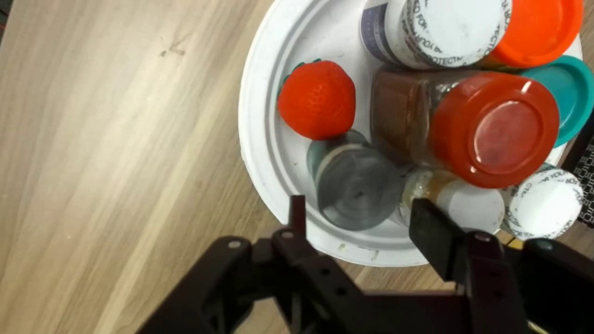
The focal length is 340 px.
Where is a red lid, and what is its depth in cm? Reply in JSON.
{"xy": [493, 130], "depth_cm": 12.4}
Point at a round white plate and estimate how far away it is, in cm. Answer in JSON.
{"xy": [308, 30], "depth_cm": 20.2}
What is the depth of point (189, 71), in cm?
21.4
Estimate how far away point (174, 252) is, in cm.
25.4
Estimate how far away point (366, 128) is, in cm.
23.2
